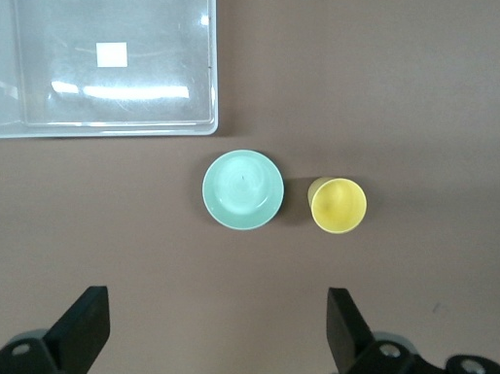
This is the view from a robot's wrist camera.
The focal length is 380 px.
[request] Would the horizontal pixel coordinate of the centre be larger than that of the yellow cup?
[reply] no
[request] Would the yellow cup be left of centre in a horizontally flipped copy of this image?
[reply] yes
